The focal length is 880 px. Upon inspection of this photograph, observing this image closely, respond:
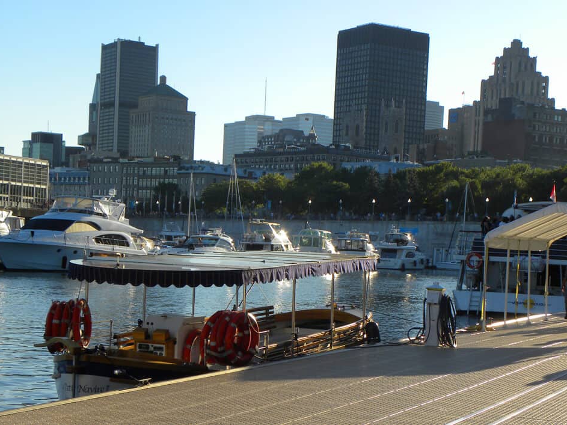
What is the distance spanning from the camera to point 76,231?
212ft

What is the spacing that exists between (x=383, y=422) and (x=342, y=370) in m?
4.24

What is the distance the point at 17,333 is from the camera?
3206 centimetres

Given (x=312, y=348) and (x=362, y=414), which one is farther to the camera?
(x=312, y=348)

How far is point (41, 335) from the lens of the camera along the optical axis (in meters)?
31.7

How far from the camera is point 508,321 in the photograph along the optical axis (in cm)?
2698

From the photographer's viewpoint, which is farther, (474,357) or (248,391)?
(474,357)

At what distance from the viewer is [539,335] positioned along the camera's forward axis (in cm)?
2373

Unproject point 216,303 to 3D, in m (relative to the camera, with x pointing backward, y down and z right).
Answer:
(-46.76, 4.85, -3.60)

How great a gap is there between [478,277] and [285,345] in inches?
941

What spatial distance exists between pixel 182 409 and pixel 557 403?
6120 millimetres

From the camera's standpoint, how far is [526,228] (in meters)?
24.2

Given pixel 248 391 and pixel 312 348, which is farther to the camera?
pixel 312 348

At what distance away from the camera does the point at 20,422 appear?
1198cm

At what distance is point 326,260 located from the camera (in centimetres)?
2032

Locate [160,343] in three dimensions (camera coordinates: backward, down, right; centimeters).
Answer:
(-1750, 262, -246)

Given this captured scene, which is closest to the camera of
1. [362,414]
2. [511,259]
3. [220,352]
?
[362,414]

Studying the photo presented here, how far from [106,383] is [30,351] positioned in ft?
40.3

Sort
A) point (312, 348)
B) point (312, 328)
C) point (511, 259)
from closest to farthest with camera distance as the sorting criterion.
point (312, 348) → point (312, 328) → point (511, 259)

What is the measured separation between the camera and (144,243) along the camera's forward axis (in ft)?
232

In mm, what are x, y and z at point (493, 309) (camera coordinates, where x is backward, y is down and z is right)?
(-39970, 4410, 9557)

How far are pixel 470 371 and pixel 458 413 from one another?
155 inches

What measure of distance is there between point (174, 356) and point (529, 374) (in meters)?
6.95
